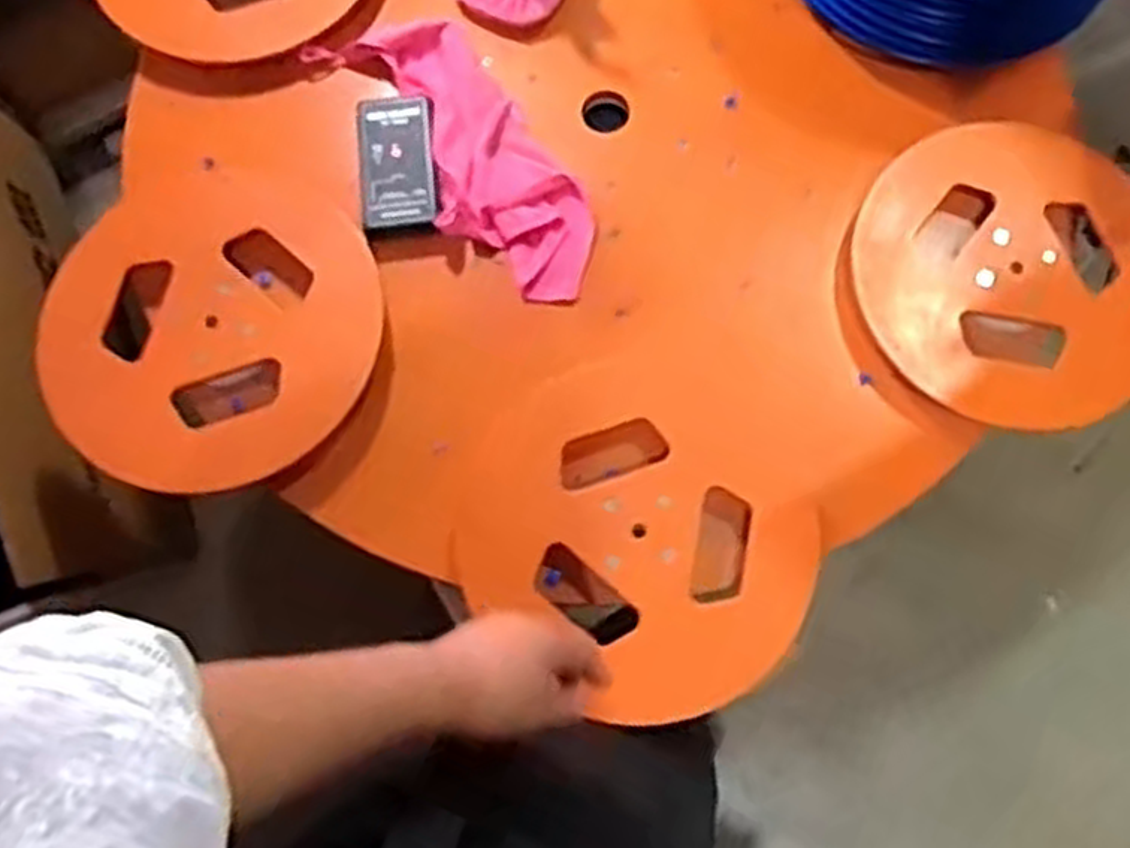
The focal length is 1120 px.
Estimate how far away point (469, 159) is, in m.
1.009
